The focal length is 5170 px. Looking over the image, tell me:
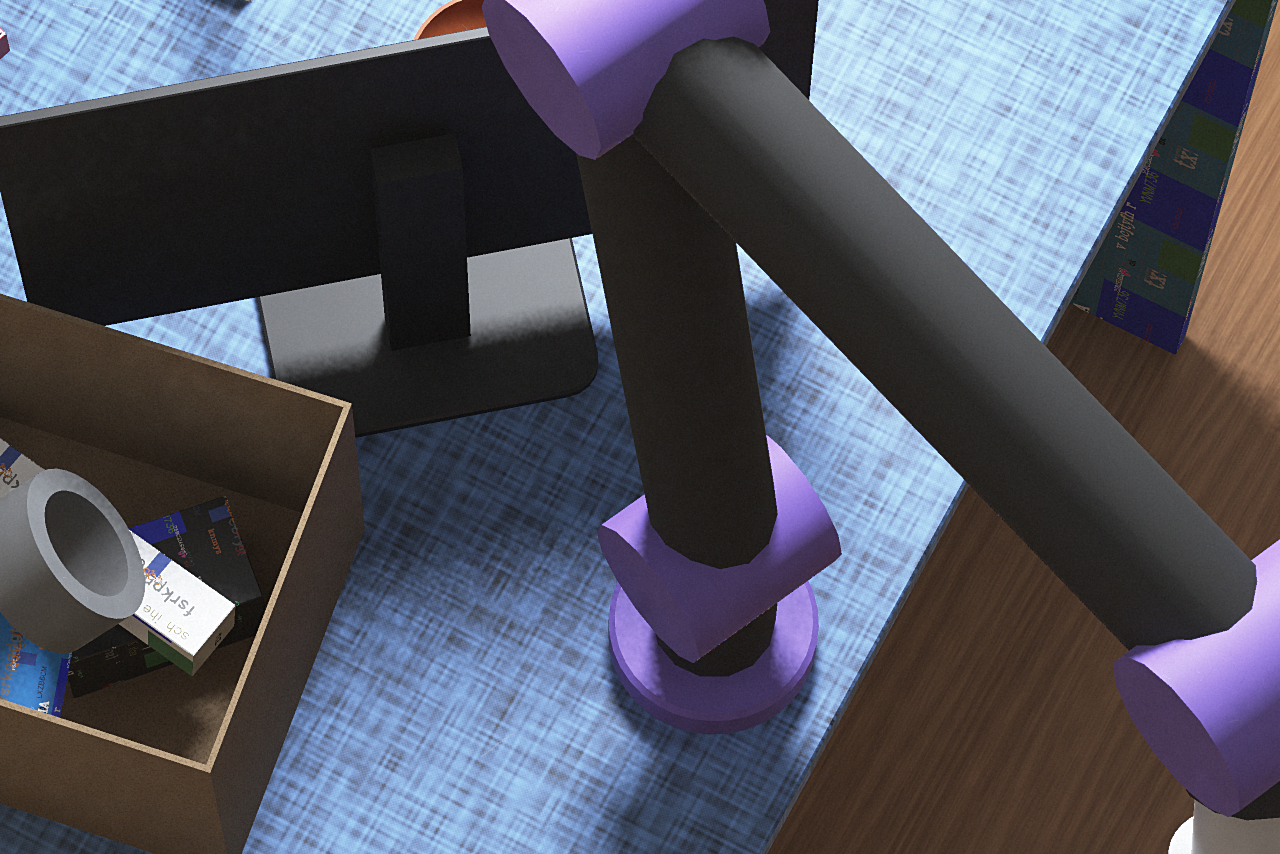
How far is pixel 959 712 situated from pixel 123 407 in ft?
3.62

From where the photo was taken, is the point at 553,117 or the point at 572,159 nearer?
the point at 553,117

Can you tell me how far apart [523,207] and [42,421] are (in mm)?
363

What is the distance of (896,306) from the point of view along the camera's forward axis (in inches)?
108.77

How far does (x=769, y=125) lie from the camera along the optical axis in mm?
2762

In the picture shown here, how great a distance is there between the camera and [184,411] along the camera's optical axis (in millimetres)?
3384

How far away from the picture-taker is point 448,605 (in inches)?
136.47

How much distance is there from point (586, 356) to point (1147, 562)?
0.83m

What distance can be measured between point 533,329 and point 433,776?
12.76 inches

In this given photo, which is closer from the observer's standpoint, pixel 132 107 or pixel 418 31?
pixel 132 107

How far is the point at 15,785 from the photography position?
132.23 inches

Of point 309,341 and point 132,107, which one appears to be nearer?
point 132,107

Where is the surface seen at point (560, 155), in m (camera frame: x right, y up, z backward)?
(-0.052, 0.176, -3.357)

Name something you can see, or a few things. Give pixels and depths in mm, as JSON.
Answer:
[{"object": "monitor", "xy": [336, 219], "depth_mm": 3375}]

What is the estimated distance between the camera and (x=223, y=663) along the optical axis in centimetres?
344.6

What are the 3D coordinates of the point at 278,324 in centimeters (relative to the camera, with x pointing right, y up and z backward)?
(-24.7, 7.0, -353.2)

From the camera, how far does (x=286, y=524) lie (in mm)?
3484

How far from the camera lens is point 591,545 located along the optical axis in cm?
348.4
